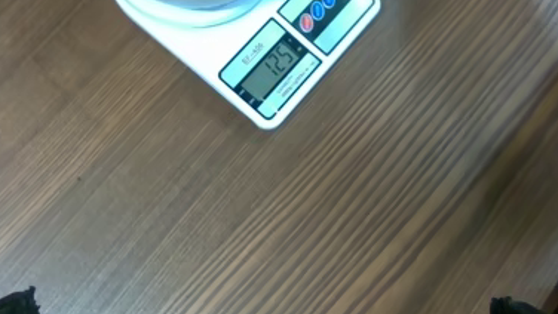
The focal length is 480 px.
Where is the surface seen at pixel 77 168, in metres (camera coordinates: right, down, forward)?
(-0.159, 0.009, 0.379)

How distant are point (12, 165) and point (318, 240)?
248mm

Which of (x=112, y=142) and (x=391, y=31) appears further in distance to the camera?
(x=391, y=31)

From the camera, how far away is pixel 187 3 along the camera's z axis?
339mm

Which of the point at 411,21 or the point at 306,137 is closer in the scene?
the point at 306,137

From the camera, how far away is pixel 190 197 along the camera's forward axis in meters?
0.380

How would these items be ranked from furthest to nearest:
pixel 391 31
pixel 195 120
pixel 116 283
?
pixel 391 31
pixel 195 120
pixel 116 283

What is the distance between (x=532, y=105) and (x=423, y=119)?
0.097m

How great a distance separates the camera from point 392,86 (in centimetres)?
40.7

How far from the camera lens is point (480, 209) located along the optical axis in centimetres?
39.2

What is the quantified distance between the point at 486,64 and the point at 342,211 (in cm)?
18.2

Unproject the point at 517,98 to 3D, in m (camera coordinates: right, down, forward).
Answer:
(0.205, -0.051, 0.412)

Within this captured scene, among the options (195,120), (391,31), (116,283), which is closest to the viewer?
(116,283)

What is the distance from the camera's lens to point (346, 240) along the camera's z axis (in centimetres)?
38.1

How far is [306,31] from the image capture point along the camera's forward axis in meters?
0.391

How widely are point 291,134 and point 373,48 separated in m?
0.105

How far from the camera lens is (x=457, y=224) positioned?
0.389 meters

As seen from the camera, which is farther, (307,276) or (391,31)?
(391,31)

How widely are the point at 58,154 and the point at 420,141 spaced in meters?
0.293

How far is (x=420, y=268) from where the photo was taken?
38.0cm

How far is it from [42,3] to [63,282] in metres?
0.232

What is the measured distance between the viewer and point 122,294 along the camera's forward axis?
14.29 inches

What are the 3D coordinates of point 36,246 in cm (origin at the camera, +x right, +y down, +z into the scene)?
(-18.5, 6.8, 36.5)
